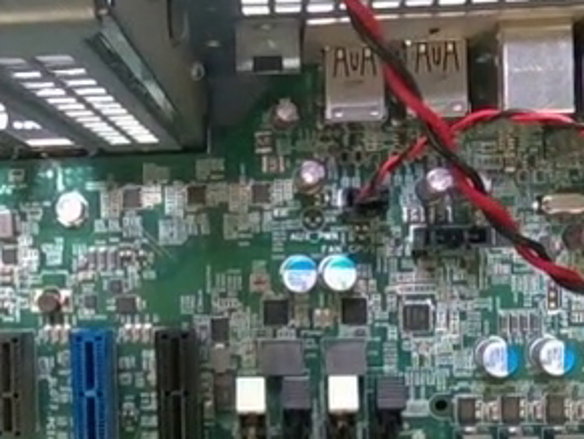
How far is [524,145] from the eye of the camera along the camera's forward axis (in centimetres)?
19.7

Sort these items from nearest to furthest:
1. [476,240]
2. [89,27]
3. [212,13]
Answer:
1. [89,27]
2. [212,13]
3. [476,240]

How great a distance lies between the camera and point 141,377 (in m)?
0.193

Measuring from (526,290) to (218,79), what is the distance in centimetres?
8.9

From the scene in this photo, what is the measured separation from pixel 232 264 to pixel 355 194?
0.035 meters

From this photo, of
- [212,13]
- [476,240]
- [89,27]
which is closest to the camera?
[89,27]

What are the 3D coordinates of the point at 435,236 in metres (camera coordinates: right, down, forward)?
(0.033, 0.004, 0.189)

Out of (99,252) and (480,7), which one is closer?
(480,7)

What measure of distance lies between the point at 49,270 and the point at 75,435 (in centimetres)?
4.1

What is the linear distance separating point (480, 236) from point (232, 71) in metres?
0.069

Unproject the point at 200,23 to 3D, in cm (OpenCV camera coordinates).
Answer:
(-1.8, -3.9, 15.8)

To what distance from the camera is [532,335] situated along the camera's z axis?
0.195 m

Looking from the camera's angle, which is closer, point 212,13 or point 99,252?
point 212,13

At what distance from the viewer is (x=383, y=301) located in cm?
19.5

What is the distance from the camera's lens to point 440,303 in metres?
0.195

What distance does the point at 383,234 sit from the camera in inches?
7.71

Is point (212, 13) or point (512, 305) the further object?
point (512, 305)

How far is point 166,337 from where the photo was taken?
7.28 inches

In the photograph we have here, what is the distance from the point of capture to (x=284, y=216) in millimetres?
196

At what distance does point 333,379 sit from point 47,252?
0.255 feet

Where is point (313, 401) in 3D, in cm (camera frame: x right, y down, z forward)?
(0.5, 4.5, 19.3)

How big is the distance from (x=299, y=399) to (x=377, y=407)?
1.7cm

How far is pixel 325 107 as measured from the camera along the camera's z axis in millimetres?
184
